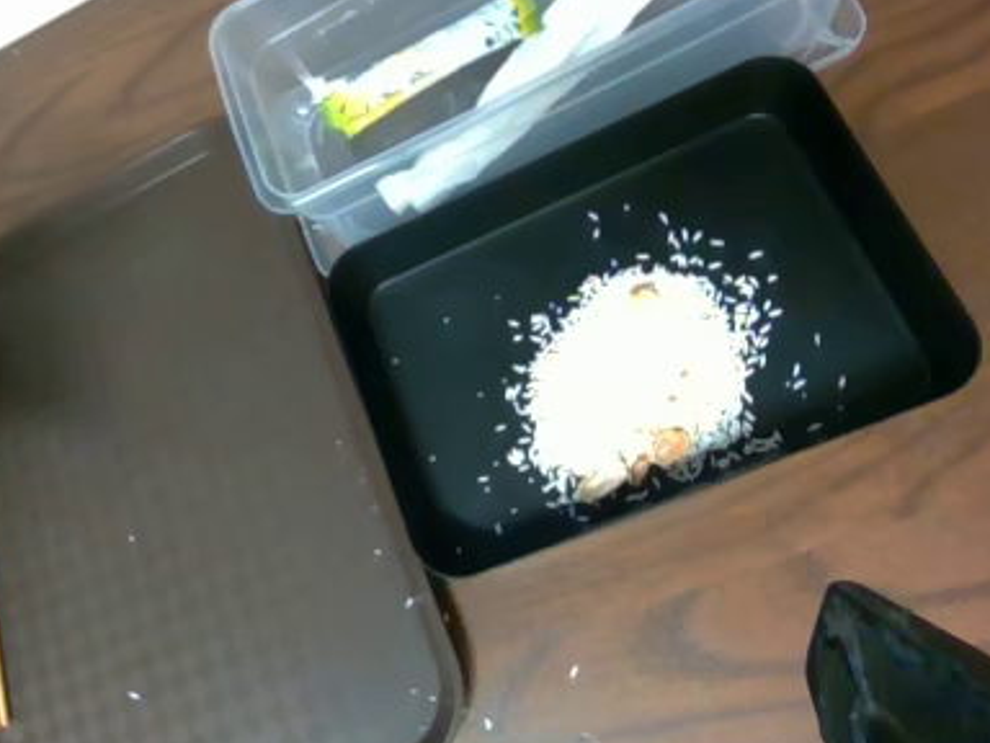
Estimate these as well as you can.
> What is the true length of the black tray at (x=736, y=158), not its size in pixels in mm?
It comes to about 280mm.
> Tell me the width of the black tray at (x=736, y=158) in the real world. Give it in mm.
Close to 189mm.
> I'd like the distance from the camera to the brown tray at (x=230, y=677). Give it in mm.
Its depth is about 462mm.
